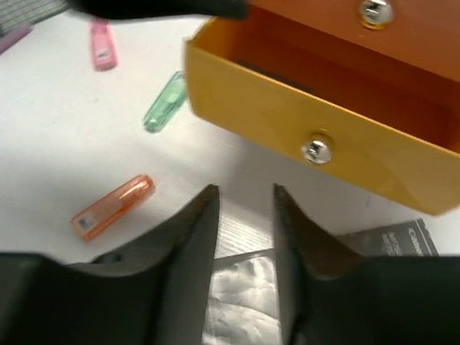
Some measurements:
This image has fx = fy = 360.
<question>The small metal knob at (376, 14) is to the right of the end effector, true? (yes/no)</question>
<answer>yes</answer>
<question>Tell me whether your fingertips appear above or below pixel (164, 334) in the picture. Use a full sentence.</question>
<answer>In the picture, the fingertips are above pixel (164, 334).</answer>
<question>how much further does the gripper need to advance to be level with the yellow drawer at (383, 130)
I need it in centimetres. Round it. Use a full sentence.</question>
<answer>Depth-wise, along the approach, the yellow drawer lies in front of the fingers by 7 cm.</answer>
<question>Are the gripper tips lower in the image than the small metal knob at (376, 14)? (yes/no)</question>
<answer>Yes.</answer>
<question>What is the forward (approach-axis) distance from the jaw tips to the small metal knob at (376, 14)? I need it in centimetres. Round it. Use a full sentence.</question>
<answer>The gripper's remaining advance to be level with the small metal knob at (376, 14) is 12 cm.</answer>
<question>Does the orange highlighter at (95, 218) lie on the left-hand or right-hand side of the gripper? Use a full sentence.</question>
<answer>To grasp the orange highlighter at (95, 218), the jaws have to slide left.</answer>
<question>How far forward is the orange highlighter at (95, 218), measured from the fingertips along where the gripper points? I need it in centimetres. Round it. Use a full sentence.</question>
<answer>Only counting the approach direction, the orange highlighter at (95, 218) is forward of the fingertip plane by 9 cm.</answer>
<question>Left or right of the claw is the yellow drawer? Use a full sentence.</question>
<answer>The lateral correction needed for the yellow drawer is to the right.</answer>
